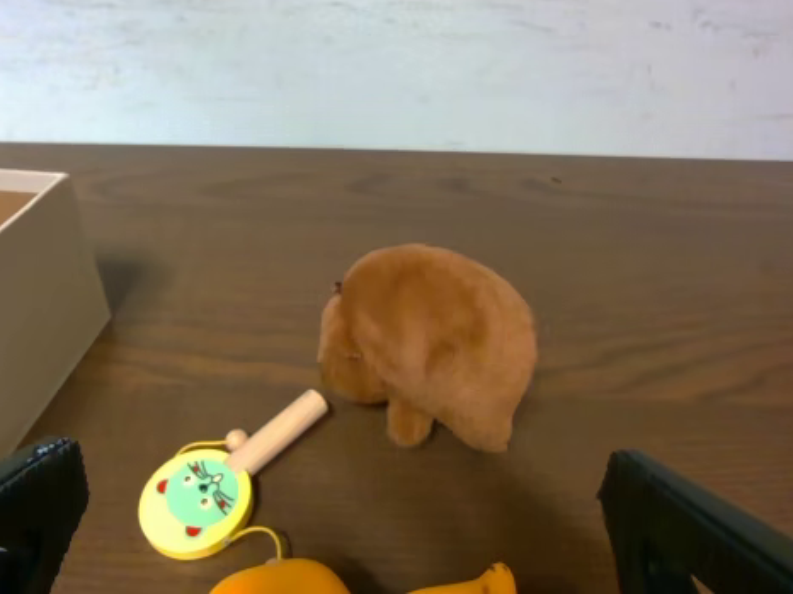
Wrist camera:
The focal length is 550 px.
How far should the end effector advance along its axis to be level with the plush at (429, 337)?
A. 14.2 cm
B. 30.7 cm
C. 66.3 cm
A
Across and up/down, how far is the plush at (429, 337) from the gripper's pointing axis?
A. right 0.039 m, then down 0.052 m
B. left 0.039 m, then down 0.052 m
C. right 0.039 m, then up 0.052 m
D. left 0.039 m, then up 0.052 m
A
